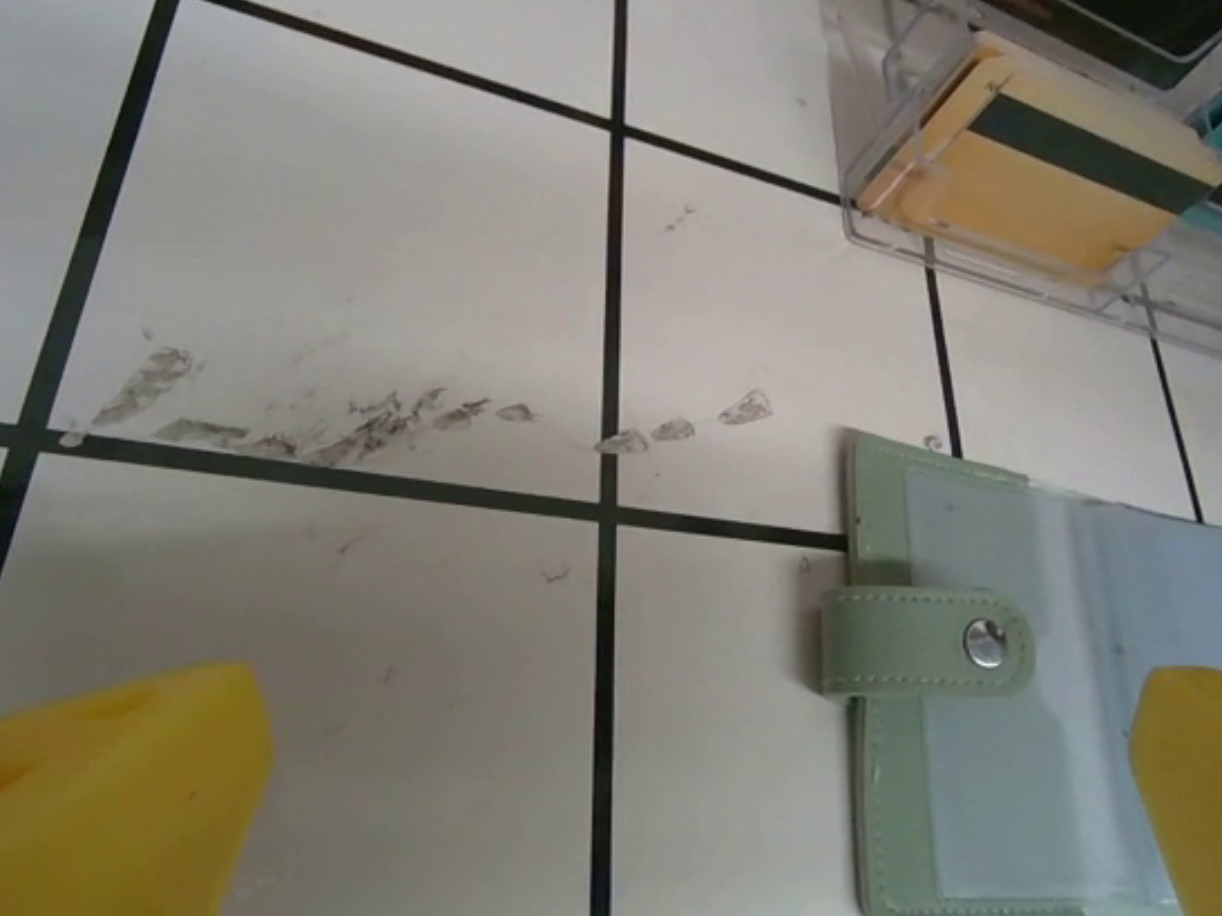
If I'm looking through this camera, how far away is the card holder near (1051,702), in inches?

8.2 in.

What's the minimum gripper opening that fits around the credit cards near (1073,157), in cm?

Something like 5.2 cm.

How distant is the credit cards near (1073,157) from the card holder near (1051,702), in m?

It's about 0.141 m.

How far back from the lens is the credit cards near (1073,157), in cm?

Roughly 23.7 cm.

